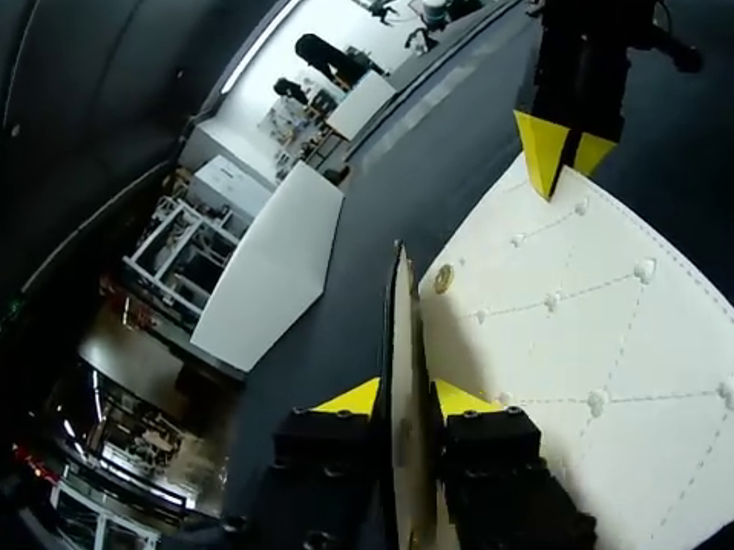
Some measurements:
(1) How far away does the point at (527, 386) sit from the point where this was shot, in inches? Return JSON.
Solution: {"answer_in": 4.0}
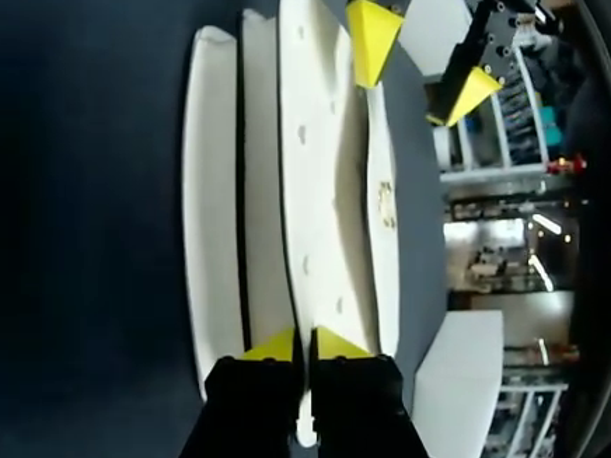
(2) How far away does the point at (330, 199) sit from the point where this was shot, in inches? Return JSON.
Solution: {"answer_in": 5.1}
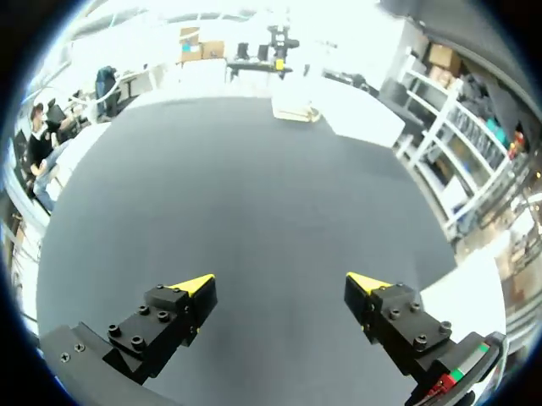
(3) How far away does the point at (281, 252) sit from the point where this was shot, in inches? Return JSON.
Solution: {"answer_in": 11.8}
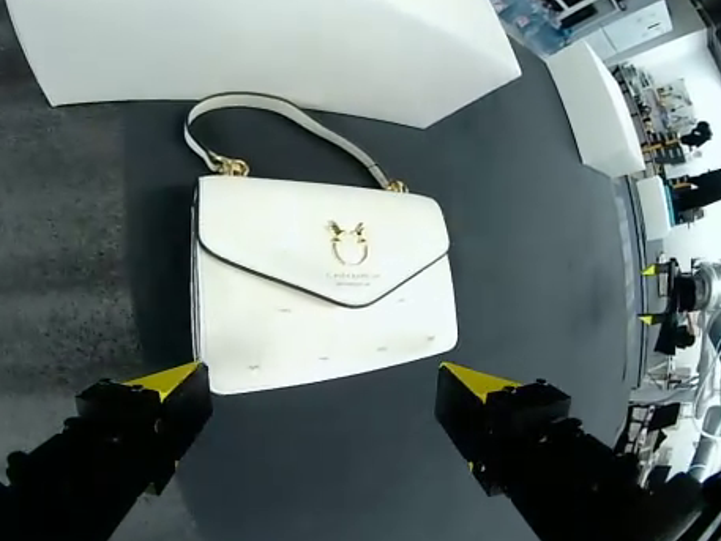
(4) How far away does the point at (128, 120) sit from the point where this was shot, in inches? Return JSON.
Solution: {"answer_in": 7.8}
